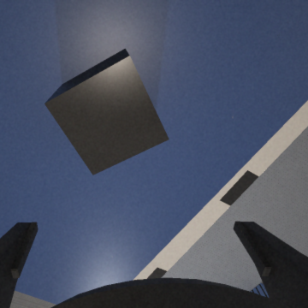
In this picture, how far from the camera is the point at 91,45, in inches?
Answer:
7.4 in
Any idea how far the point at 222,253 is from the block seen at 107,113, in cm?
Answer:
142.1 cm
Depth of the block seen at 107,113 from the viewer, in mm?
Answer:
153 mm
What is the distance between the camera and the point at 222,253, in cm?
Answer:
139.9 cm
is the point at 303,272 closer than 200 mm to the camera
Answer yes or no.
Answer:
Yes
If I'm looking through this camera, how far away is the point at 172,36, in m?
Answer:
0.194 m
